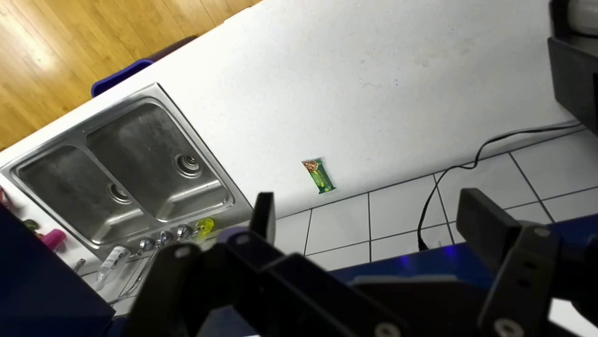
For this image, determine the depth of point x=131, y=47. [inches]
80.3 inches

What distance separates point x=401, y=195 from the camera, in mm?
986 millimetres

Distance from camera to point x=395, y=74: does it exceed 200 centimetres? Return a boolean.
false

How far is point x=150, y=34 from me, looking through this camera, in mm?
1977 millimetres

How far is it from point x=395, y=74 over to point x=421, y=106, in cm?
11.1 centimetres

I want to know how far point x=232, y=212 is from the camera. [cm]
118.7 centimetres

